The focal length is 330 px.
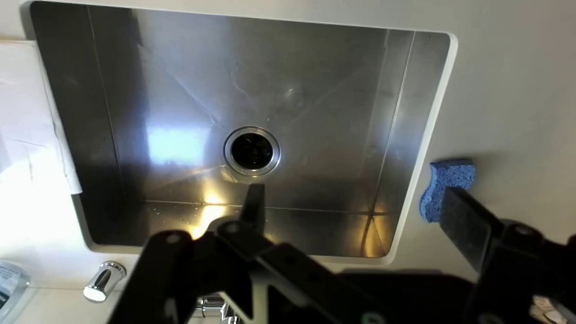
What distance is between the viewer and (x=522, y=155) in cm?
51.7

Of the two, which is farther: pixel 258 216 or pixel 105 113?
pixel 105 113

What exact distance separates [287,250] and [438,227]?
1.841ft

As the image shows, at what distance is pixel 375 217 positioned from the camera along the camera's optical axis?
0.763 metres

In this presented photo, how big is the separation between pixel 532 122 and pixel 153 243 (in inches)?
22.15

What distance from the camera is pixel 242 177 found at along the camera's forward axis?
732 millimetres

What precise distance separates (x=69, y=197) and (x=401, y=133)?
0.589m

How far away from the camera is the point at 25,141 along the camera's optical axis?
0.486 meters

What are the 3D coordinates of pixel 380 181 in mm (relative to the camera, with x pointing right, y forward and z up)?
(200, 732, -39)

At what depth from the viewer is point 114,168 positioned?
685 mm

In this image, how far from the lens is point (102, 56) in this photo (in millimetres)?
598

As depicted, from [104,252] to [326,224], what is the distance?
0.443 meters

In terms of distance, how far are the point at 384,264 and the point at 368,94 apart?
0.333 metres

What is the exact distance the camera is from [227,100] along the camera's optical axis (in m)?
0.645

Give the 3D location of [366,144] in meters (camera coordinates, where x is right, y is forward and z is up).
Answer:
(0.161, 0.697, 0.040)

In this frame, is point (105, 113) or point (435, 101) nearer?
point (435, 101)

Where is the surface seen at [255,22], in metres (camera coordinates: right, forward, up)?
(-0.061, 0.573, 0.245)

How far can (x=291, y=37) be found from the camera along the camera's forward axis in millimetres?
588

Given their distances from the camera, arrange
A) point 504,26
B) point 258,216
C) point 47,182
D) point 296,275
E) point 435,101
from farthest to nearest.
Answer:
point 47,182 → point 435,101 → point 504,26 → point 258,216 → point 296,275

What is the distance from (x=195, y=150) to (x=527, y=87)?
58.8 cm

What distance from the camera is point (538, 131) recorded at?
0.497m

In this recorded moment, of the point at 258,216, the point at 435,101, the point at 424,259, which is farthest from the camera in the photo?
the point at 424,259

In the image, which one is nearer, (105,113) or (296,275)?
(296,275)
